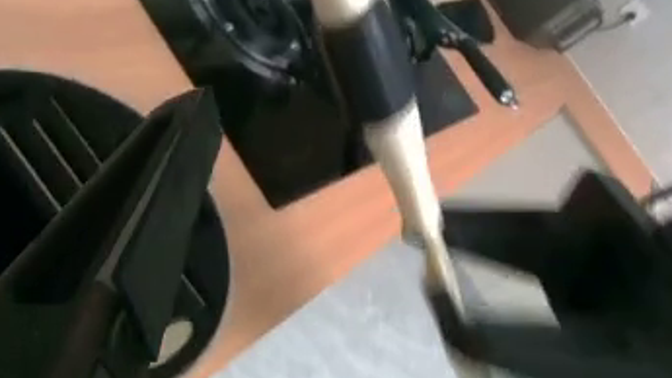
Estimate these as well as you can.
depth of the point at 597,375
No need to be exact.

17 centimeters

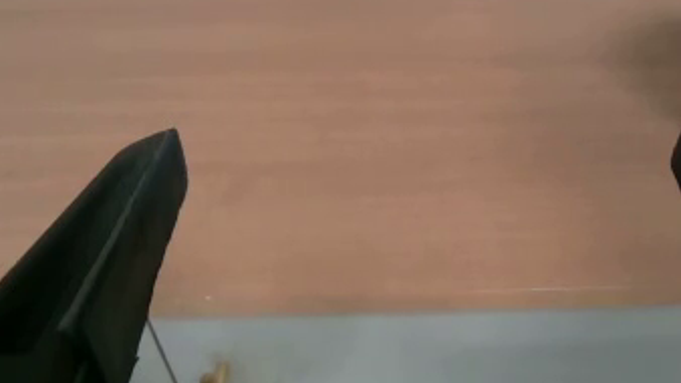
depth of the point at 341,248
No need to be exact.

41 centimeters

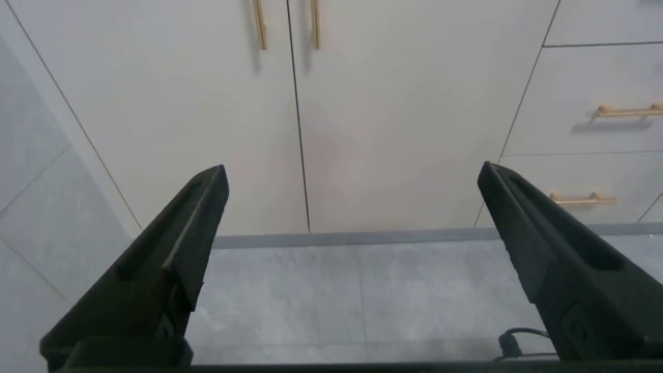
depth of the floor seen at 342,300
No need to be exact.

83 centimeters

